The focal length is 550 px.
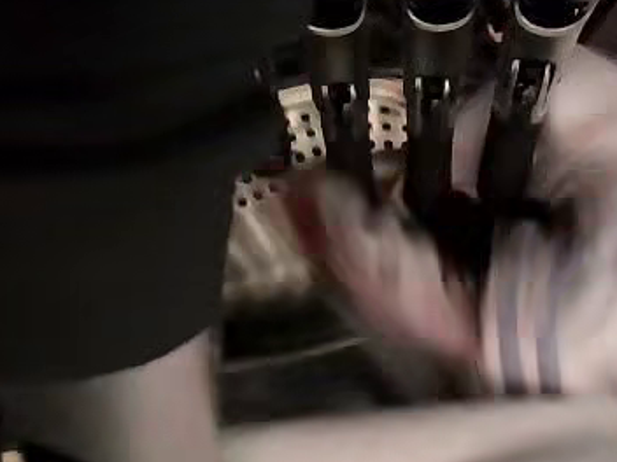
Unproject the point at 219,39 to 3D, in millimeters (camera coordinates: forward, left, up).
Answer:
(54, 8, 18)

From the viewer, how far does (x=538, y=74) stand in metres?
0.11

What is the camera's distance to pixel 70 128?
0.05m

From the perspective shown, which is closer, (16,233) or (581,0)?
(16,233)

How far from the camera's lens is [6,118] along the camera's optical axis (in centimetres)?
5.1

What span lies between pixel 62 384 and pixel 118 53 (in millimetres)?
39

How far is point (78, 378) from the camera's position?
0.07m

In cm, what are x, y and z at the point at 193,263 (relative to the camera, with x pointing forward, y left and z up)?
(6.6, 1.3, -0.4)

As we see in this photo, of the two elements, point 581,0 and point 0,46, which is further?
point 581,0

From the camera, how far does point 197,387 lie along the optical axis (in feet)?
0.24

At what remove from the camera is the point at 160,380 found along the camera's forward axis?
6.9 centimetres

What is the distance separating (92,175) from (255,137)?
0.055ft

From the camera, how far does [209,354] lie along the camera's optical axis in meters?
0.07

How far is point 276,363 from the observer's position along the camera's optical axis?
158mm

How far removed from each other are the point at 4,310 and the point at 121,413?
0.060 ft

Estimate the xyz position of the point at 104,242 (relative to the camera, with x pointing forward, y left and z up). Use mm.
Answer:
(59, 21, -1)

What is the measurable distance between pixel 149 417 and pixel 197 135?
37 mm

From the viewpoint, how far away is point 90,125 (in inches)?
2.06
